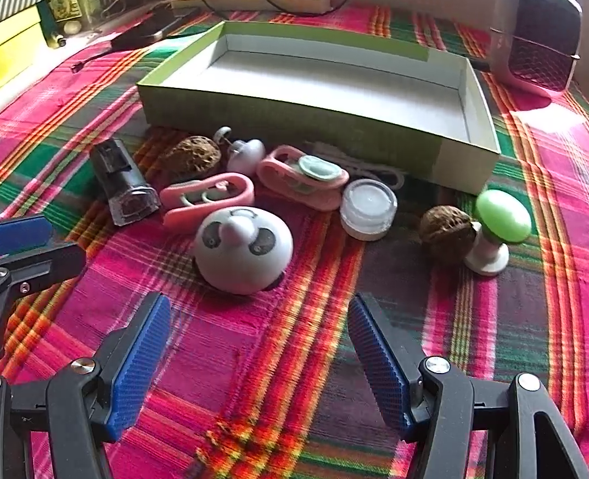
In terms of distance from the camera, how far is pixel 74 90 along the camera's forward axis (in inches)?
10.95

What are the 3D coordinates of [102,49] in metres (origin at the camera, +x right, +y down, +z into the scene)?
(-0.252, -0.252, 0.345)

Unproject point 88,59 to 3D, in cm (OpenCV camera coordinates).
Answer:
(-24.9, -21.9, 31.3)

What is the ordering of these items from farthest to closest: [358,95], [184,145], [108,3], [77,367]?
1. [108,3]
2. [358,95]
3. [184,145]
4. [77,367]

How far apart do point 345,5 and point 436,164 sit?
43.1cm

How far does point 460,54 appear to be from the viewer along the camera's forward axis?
1.141ft

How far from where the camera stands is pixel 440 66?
0.259 meters

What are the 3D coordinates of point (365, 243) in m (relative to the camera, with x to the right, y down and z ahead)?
(0.036, 0.002, 0.169)

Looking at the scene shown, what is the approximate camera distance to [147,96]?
0.205m

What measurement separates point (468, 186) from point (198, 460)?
0.657 ft

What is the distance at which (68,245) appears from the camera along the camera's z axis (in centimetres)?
12.9

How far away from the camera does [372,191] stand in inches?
6.58

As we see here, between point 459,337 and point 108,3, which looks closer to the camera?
point 459,337

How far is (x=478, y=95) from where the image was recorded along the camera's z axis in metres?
0.209

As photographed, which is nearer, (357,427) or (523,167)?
(357,427)

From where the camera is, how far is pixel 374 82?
268 millimetres

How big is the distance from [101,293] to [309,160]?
12.6cm

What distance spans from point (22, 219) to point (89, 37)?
0.463 m

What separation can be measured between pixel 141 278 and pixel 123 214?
39mm

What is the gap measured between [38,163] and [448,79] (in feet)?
1.199

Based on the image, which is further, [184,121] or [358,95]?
[358,95]

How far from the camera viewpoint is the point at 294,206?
18.3 centimetres

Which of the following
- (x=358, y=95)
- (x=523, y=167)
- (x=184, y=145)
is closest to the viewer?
(x=184, y=145)
